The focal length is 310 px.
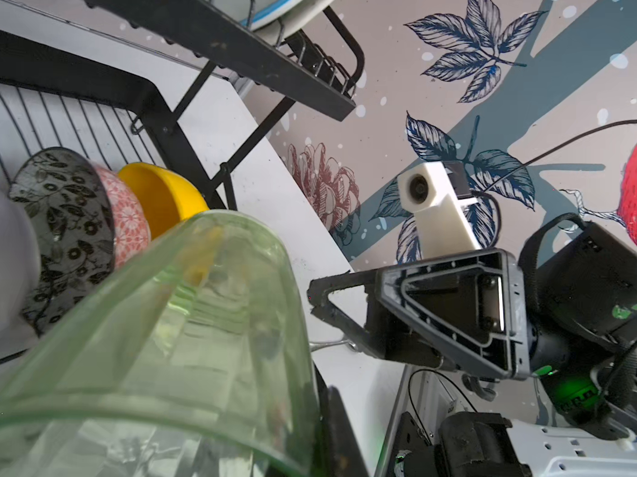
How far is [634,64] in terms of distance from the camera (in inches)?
17.93

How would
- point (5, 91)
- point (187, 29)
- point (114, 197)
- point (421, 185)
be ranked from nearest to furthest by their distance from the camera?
point (187, 29), point (114, 197), point (421, 185), point (5, 91)

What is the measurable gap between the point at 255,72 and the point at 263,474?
0.486ft

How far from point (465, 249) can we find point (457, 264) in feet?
0.186

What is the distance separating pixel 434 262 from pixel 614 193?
53.5 centimetres

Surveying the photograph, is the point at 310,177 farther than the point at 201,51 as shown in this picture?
Yes

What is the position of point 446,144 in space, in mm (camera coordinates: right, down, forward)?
(248, -172, 593)

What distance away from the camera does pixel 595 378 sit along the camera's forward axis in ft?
0.758

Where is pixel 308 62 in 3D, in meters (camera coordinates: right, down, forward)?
(-0.006, -0.101, 0.184)

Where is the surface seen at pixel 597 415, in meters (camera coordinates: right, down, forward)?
(0.201, 0.118, 0.229)

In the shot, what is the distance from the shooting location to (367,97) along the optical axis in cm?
64.4

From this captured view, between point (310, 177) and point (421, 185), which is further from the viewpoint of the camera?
point (310, 177)

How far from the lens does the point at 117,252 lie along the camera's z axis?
0.595ft

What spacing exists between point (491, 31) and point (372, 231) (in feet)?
1.332

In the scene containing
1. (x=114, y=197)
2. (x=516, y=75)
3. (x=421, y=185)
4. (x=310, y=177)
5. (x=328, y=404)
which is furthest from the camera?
(x=310, y=177)

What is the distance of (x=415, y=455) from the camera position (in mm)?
422

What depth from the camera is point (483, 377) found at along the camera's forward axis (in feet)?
0.550

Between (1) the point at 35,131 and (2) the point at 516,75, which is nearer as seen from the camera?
(1) the point at 35,131

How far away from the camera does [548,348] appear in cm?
22.9

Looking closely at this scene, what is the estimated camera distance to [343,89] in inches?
9.07

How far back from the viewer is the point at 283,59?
0.151 meters

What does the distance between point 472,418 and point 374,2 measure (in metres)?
0.690

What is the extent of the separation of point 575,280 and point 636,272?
31 mm
